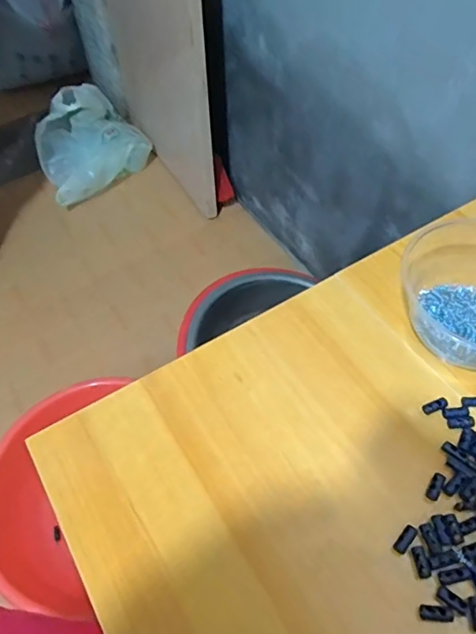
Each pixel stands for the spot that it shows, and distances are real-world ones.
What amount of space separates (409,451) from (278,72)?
2.537 feet

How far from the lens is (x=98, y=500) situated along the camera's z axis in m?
0.342

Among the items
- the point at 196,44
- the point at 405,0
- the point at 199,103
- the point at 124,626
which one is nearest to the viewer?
the point at 124,626

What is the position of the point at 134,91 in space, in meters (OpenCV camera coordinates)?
(-0.281, -0.610, 1.347)

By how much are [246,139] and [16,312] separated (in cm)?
64.4

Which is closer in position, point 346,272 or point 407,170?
point 346,272

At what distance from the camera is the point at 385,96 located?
27.52 inches

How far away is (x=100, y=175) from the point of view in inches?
49.24

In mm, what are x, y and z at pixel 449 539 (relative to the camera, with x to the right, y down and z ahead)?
(137, 144, 326)

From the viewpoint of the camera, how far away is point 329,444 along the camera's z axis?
37.2 centimetres

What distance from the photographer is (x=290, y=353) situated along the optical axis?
0.416 metres

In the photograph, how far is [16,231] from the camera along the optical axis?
1180mm

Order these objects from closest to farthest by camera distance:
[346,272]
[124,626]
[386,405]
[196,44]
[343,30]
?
[124,626]
[386,405]
[346,272]
[343,30]
[196,44]

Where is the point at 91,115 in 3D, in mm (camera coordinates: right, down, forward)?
(-360, -493, 1215)

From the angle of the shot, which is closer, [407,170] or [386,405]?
[386,405]

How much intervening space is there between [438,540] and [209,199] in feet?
3.240

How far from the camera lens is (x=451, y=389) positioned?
39.2 centimetres

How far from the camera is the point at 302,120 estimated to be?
90.9 centimetres

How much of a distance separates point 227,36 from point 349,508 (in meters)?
0.932

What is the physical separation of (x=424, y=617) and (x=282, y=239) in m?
0.917

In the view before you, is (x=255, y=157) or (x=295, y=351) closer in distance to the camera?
(x=295, y=351)

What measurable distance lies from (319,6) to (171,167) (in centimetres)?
66.3

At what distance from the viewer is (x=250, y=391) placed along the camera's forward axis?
397 millimetres
